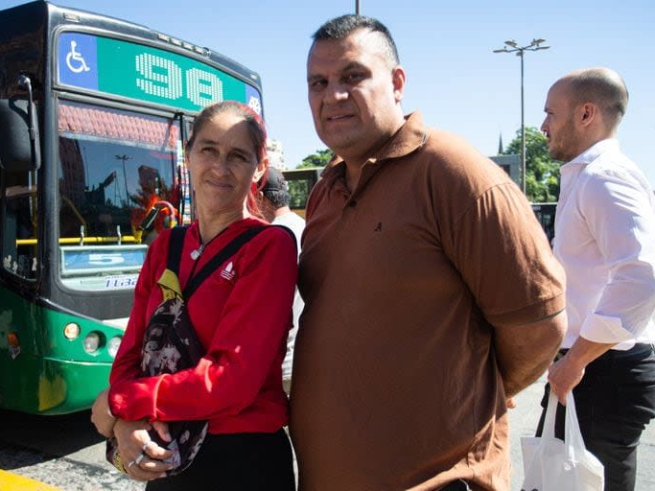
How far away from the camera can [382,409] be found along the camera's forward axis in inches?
59.1

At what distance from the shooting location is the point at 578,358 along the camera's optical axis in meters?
2.08

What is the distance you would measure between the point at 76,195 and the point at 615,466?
3.92 metres

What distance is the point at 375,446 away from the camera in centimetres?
150

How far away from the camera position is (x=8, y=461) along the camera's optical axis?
4419 mm

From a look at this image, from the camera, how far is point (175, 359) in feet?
5.25

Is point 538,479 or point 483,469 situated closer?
point 483,469

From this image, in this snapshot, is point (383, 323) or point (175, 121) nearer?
point (383, 323)

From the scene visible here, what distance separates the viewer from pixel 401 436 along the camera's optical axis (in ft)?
4.87

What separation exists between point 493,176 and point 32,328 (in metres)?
3.80

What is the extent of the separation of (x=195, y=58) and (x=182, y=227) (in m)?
3.97

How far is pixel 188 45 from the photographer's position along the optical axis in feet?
17.8

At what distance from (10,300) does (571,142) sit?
3.91 metres

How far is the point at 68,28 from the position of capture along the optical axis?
444 centimetres

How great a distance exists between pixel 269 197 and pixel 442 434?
2.05 metres

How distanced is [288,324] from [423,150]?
0.58 metres

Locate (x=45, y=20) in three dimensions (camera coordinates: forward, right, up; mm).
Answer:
(4329, -1991, 1588)

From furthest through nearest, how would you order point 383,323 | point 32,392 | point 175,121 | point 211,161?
point 175,121 > point 32,392 > point 211,161 > point 383,323

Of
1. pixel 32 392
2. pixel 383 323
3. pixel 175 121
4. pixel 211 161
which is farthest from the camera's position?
pixel 175 121

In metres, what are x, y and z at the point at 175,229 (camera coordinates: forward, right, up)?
(1.93, -0.48, 0.05)

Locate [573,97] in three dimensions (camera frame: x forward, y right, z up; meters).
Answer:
(2.37, 0.94, 0.57)

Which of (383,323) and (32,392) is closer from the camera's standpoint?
(383,323)

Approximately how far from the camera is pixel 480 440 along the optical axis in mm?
1519
